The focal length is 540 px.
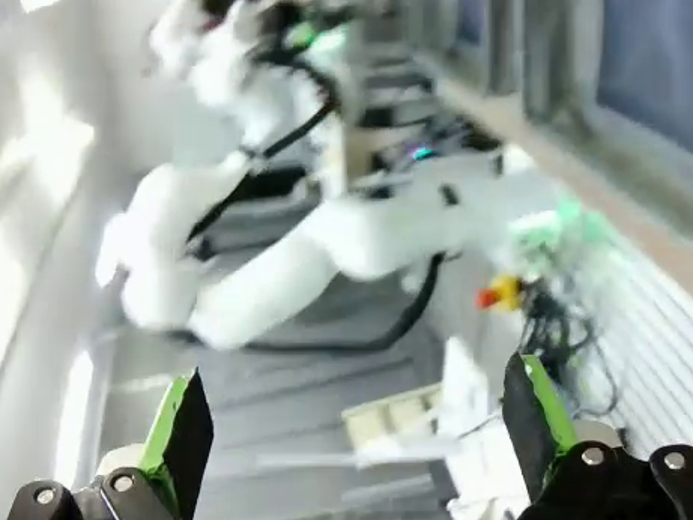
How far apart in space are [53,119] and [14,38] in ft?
2.210

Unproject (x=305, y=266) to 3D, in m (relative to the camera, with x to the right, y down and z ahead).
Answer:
(-0.063, 0.011, 0.855)

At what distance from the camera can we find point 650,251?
0.490 metres

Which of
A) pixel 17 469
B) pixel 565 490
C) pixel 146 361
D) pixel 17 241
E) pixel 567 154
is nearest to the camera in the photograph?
pixel 565 490

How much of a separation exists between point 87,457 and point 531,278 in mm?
2656

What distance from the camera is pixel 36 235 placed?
108.96 inches

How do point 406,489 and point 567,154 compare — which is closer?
point 567,154

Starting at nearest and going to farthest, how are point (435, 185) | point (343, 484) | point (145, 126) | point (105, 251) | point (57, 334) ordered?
point (435, 185) → point (57, 334) → point (343, 484) → point (105, 251) → point (145, 126)

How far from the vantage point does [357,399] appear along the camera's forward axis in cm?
377.4

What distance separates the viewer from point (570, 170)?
1.989 feet

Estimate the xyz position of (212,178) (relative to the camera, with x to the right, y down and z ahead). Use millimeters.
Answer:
(-234, -142, 936)

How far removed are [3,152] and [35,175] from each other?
40.6cm

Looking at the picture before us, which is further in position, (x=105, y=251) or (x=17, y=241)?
(x=105, y=251)

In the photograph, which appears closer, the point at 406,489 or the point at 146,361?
the point at 406,489

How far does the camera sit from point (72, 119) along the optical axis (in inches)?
145.97

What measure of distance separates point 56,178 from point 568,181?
343.9 centimetres

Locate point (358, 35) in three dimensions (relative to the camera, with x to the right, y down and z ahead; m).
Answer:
(0.050, -0.883, 2.048)

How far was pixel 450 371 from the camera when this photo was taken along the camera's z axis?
1247 mm

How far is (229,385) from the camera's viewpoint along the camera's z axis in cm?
372.1

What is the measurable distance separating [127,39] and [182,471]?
232.45 inches

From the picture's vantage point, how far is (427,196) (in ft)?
2.885

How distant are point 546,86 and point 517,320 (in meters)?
0.652

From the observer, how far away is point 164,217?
85.8 centimetres
